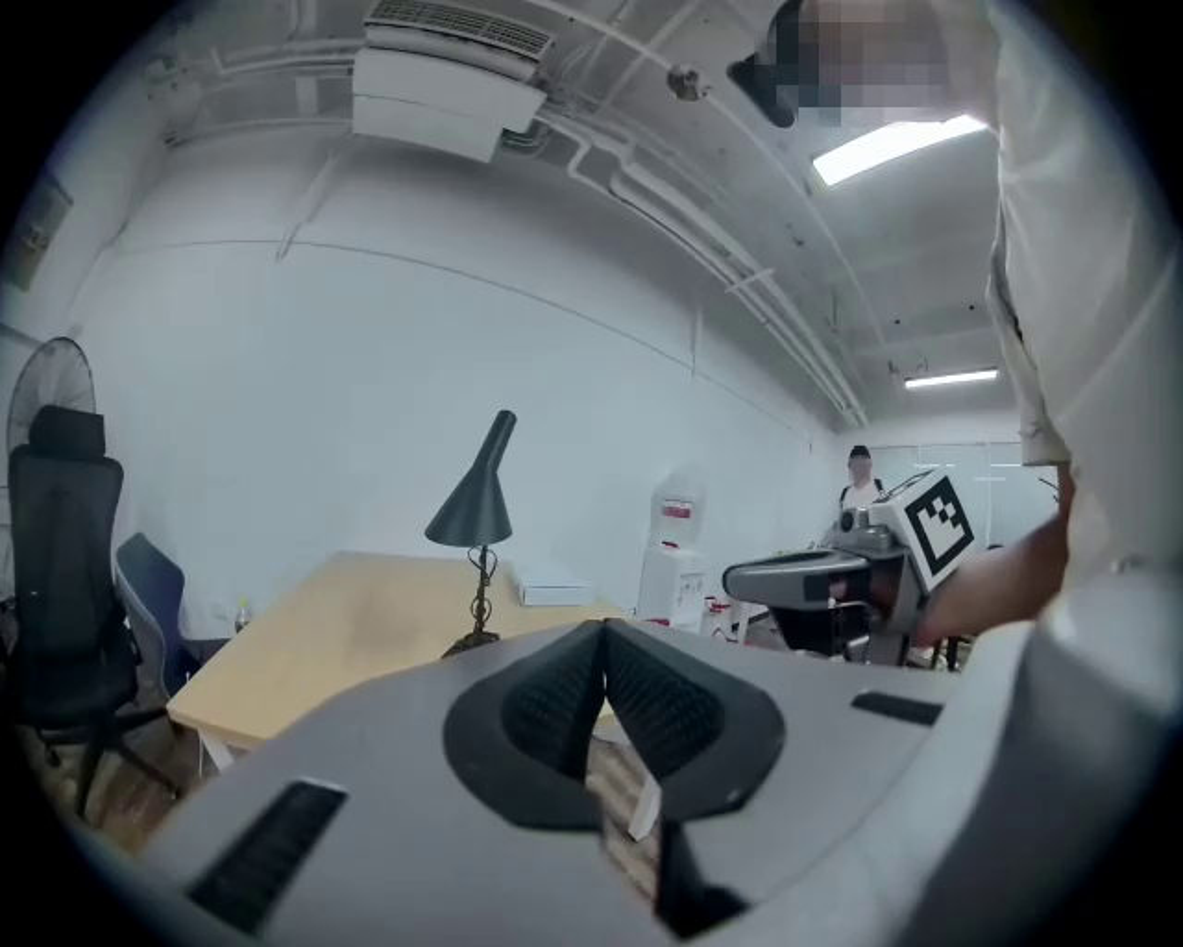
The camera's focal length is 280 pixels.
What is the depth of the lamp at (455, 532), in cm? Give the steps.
Actual span ≈ 13.3 cm
Edge pixels: (425, 531), (509, 534)
Apparent span = √((509 − 425)² + (534 − 531)²) = 84 px
Distance from the camera = focal length × actual span ÷ apparent span = 280 × 13.3 ÷ 84 = 44.3 cm
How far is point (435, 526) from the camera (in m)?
0.397
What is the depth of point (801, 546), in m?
2.924
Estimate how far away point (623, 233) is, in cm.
164.7
